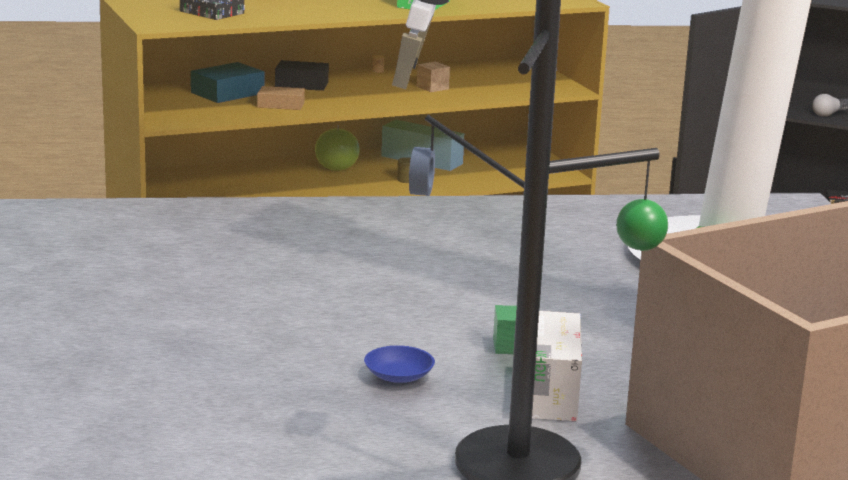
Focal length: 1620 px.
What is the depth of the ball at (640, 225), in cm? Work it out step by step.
Actual size: about 5.2 cm
Endpoints: (616, 225), (668, 225)
Size in the image = 668 - 616 = 52 px
Distance from the camera = focal length * actual size / size in the image = 1620 * 5.2 / 52 = 162.0 cm
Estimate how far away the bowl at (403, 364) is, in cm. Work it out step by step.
Actual size: about 7.8 cm
Endpoints: (366, 364), (433, 364)
Size in the image = 433 - 366 = 67 px
Distance from the camera = focal length * actual size / size in the image = 1620 * 7.8 / 67 = 188.6 cm
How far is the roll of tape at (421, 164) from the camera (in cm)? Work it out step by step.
Actual size: about 4.7 cm
Endpoints: (419, 194), (423, 148)
Size in the image = sqrt((423 - 419)^2 + (194 - 148)^2) = 46 px
Distance from the camera = focal length * actual size / size in the image = 1620 * 4.7 / 46 = 165.5 cm
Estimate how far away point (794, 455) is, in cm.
154.4
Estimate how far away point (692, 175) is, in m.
3.376
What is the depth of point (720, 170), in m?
1.906
